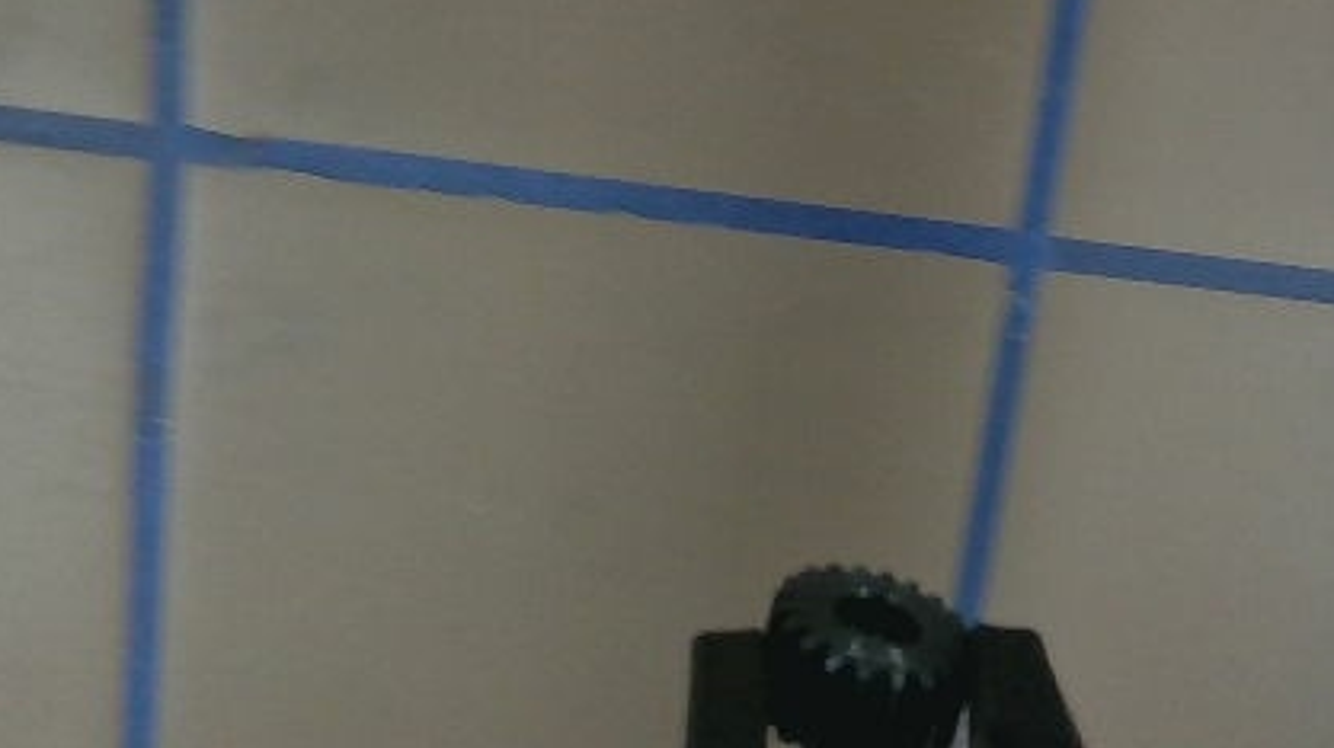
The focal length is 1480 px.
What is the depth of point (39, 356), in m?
0.412
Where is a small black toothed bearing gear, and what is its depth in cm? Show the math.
Pixel: (858, 644)
Endpoints: (766, 671), (964, 671)
Span in the image = 964 - 766 = 198 px
Actual span ≈ 2.0 cm
Depth = focal length * actual span / span in the image = 1480 * 2.0 / 198 = 14.9 cm
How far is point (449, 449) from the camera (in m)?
0.427
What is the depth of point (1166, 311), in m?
0.436
